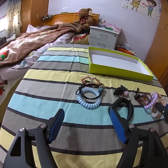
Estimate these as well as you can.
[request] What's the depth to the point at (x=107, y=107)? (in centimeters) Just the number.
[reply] 16.3
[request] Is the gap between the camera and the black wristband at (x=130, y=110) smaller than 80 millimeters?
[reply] no
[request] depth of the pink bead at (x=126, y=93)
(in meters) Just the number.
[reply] 0.184
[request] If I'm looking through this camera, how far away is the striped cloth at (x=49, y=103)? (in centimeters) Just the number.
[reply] 15.5
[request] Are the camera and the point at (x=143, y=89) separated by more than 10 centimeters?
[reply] yes
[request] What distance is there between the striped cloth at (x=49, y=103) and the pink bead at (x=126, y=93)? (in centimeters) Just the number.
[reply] 18.7
